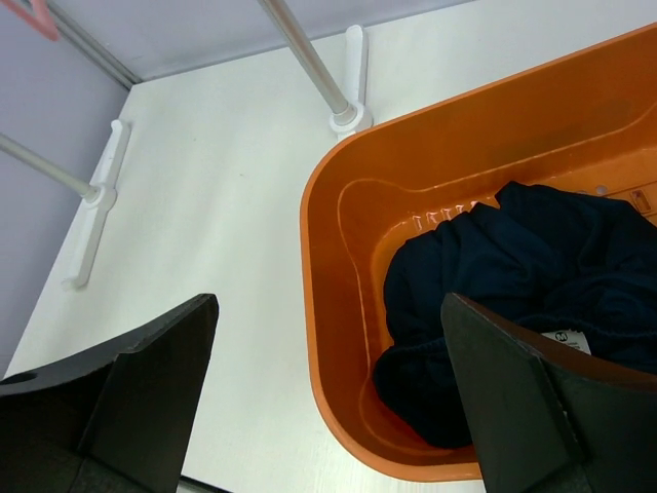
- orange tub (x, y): (334, 236)
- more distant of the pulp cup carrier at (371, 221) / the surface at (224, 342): Not in the image
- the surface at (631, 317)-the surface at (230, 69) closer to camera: The surface at (631, 317)
